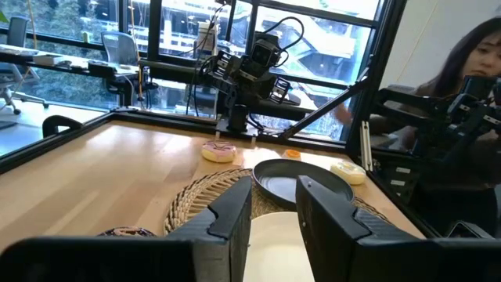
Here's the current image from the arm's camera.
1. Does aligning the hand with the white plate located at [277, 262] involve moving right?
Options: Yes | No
Yes
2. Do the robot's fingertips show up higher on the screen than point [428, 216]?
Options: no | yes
yes
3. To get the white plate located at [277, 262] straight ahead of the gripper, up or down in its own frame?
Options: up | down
down
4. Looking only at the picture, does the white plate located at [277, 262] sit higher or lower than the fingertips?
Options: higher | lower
lower
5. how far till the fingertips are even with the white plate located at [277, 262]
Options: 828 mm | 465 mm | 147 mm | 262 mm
147 mm
